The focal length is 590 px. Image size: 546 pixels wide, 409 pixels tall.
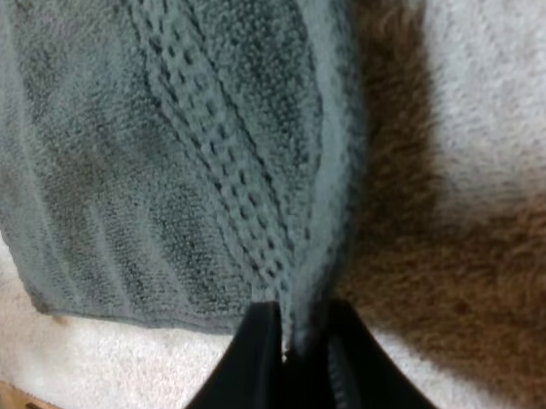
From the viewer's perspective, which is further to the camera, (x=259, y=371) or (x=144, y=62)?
(x=144, y=62)

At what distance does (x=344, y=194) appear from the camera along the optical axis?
0.110 m

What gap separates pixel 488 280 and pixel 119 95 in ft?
0.340

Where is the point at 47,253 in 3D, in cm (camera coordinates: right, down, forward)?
(-10.0, 2.2, 26.3)

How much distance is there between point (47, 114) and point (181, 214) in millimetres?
71

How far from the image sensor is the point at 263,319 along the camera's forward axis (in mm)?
93

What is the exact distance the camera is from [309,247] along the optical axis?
0.394 feet

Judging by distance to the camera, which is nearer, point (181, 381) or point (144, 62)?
point (144, 62)

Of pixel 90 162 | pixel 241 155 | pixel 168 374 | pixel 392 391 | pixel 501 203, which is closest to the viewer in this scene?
pixel 392 391

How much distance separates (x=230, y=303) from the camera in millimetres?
157

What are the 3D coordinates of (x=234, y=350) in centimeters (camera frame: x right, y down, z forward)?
(-0.5, 2.1, 8.4)

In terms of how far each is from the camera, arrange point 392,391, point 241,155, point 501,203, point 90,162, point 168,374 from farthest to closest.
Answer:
point 168,374 > point 90,162 > point 241,155 > point 501,203 > point 392,391

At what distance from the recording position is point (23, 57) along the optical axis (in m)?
0.202

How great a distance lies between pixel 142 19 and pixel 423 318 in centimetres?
9.3

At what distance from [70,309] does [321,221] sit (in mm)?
198

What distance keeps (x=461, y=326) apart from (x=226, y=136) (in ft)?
0.208

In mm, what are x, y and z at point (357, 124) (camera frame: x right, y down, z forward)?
(15, -14, 106)

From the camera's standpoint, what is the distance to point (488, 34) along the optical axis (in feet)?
0.303

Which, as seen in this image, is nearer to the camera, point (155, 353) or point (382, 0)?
point (382, 0)

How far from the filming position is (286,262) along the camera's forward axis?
132 millimetres

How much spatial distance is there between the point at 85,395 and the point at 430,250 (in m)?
0.282

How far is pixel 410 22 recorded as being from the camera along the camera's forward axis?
101mm

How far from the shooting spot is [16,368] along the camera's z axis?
0.465 m
